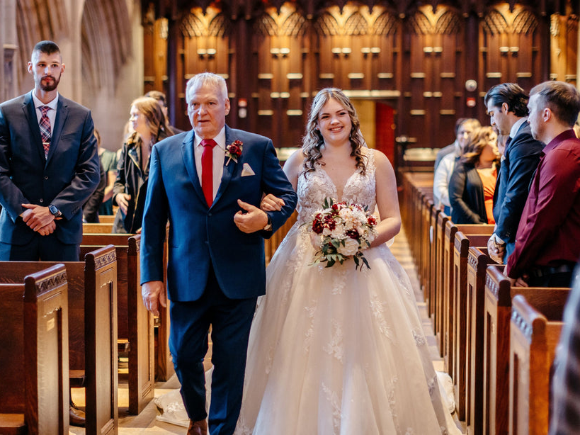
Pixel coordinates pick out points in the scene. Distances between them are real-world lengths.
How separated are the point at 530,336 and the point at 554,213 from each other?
3.52 ft

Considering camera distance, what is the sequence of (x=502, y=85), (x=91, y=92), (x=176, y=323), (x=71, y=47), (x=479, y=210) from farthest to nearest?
(x=91, y=92) > (x=71, y=47) > (x=479, y=210) > (x=502, y=85) > (x=176, y=323)

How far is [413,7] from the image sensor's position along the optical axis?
1726 cm

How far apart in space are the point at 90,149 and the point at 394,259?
1.78 meters

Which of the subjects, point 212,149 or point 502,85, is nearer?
point 212,149

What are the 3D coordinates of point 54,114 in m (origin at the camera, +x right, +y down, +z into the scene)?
(-1.27, -0.55, 3.92)

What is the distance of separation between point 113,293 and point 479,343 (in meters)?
1.93

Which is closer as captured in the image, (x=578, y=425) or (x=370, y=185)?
(x=578, y=425)

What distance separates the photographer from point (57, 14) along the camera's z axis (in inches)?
531

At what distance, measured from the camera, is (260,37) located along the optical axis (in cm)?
1749

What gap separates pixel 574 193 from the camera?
3.26 metres

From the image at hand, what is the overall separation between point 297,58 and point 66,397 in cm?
1502

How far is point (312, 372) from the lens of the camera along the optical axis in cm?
351

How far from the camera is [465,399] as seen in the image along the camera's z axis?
4.23 m

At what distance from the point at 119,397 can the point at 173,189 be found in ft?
6.90

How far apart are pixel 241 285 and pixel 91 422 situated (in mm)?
1138

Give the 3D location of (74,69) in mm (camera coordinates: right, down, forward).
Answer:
(-4032, -2779, 13641)

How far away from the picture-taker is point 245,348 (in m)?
3.33

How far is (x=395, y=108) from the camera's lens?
17642 mm

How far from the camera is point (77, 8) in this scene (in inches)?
547

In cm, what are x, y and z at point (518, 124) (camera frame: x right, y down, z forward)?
(127, -52, 413)

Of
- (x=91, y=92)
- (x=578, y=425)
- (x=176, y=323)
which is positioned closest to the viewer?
(x=578, y=425)
